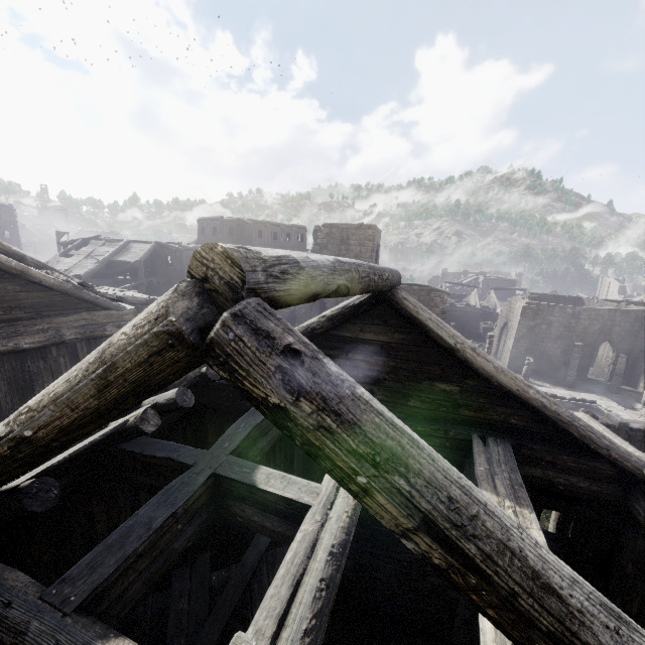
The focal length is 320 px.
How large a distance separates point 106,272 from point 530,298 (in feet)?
144

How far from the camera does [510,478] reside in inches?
182

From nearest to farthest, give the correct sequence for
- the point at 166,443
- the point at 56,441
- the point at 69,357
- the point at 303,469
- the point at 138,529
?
the point at 56,441 → the point at 138,529 → the point at 166,443 → the point at 303,469 → the point at 69,357

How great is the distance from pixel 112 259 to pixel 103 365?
93.0ft

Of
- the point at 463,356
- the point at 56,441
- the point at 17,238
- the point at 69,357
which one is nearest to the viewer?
the point at 56,441

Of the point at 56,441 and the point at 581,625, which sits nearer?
the point at 581,625

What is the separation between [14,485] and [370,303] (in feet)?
17.1

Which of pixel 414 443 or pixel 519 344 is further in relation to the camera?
pixel 519 344

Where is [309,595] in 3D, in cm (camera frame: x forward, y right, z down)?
(306, -12, 259)

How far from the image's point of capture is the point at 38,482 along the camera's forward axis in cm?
290

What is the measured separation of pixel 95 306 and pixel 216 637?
9433 millimetres

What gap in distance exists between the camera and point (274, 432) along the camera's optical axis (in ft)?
21.2

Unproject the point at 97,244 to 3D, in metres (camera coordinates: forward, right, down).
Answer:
(27.31, -19.08, -6.61)

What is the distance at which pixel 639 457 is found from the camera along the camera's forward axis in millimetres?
5320

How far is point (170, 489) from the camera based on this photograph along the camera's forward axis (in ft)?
13.9

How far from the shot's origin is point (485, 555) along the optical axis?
137cm

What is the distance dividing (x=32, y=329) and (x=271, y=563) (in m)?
9.07

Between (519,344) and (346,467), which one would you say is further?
(519,344)

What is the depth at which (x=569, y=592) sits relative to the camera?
4.52 feet

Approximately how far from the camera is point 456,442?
596cm

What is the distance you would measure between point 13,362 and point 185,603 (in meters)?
7.86

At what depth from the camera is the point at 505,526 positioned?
4.76ft

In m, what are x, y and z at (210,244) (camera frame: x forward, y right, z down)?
(1.80, -0.63, -0.44)
